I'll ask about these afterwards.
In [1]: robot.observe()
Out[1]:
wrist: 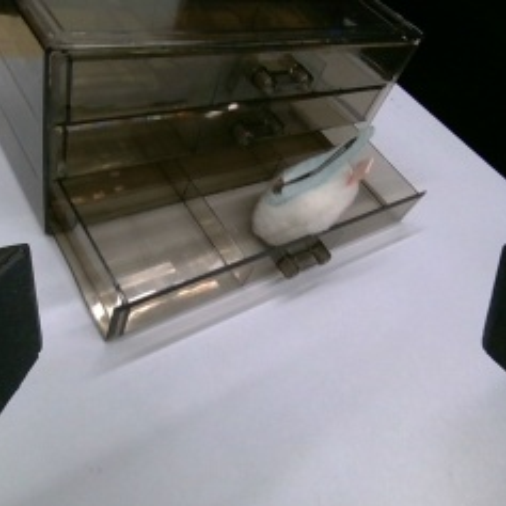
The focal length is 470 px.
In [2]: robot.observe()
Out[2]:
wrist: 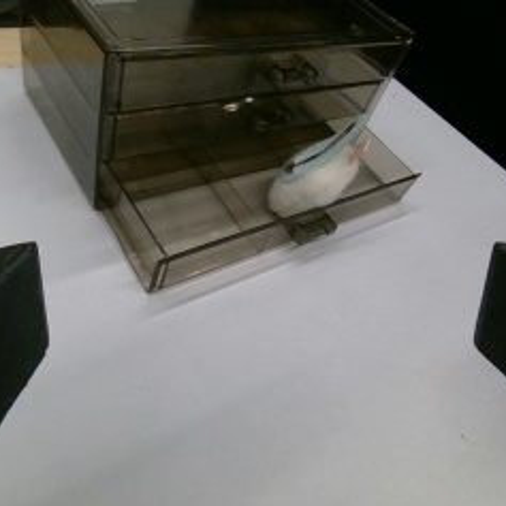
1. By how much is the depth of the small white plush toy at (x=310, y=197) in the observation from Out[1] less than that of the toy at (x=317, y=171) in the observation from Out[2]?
4.3 cm.
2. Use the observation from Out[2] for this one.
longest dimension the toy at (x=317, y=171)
7.4 cm.
